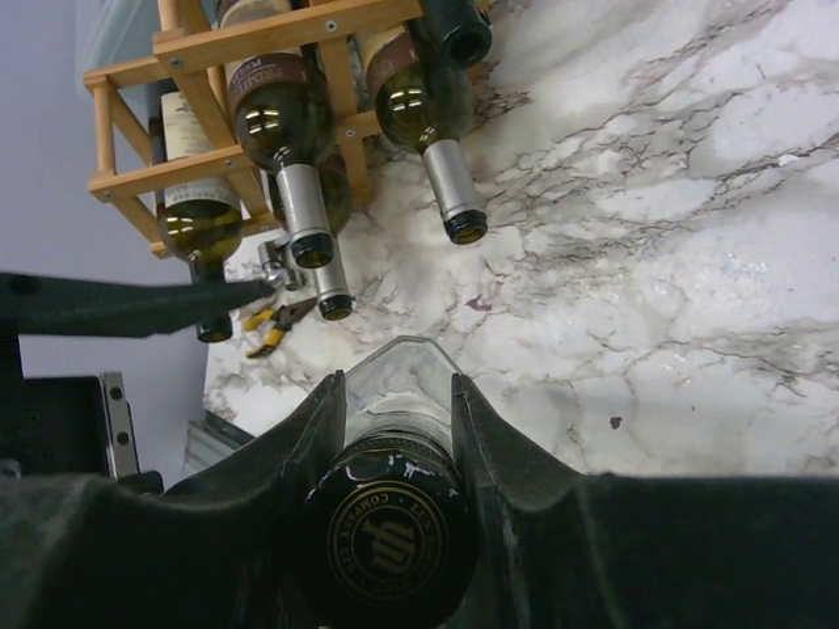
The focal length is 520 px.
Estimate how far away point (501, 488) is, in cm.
7.3
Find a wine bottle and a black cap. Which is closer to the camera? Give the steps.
Wine bottle: at (424, 98), depth ≈ 35.7 cm
Black cap: at (388, 549), depth ≈ 8.7 cm
Depths: 8.7 < 35.7
Closer to the camera: black cap
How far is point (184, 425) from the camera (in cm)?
82.7
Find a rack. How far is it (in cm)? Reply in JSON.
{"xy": [190, 55], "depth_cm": 33.6}
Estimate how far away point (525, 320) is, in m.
0.404
